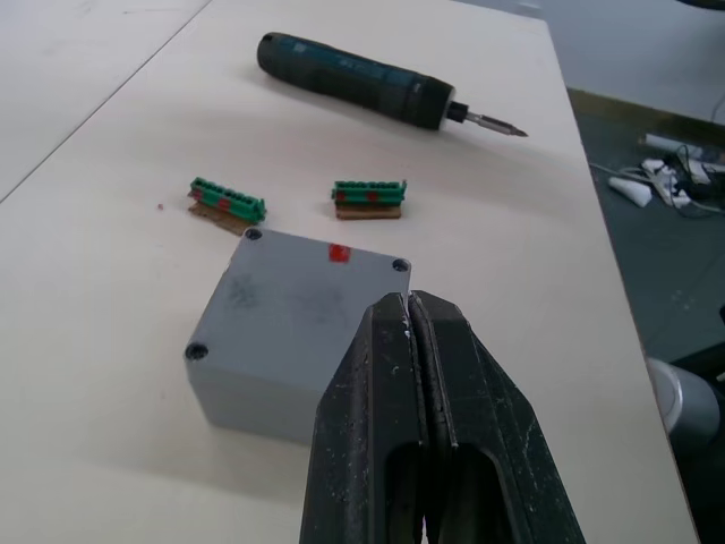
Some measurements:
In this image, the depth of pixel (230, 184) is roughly 26.9 cm.
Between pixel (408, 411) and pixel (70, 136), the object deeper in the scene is pixel (70, 136).
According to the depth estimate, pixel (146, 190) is 25.5 cm from the camera.
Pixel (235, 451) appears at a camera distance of 16.9 cm.
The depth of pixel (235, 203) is 24.3 cm.
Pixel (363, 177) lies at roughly 29.3 cm from the camera.
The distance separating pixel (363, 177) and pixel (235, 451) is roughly 18.6 cm.
